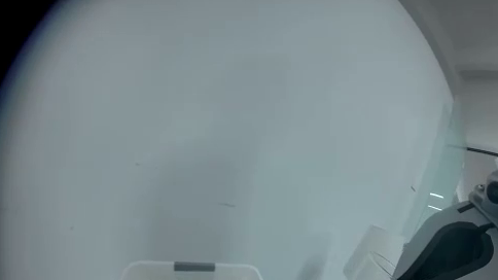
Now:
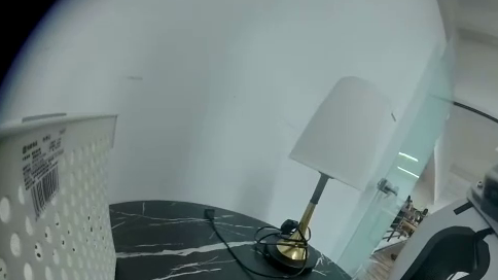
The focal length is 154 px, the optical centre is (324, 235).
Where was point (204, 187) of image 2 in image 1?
[278, 273]
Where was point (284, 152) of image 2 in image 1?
[331, 243]
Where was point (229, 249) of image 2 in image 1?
out of view
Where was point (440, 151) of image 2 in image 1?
[463, 189]
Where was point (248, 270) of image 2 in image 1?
out of view
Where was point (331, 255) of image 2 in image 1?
out of view
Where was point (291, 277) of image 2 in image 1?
out of view
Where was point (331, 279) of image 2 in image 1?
out of view
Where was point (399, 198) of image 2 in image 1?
hidden
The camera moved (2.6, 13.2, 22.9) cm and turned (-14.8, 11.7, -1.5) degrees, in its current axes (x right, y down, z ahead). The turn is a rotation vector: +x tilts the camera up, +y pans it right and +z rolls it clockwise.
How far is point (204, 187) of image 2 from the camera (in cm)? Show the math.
In image 1: (278, 273)
Lens distortion: too large to triangulate
Depth by eye ≈ 37.5 cm
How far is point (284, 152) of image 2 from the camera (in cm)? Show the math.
In image 1: (331, 243)
Lens distortion: too large to triangulate
Depth by eye ≈ 49.2 cm
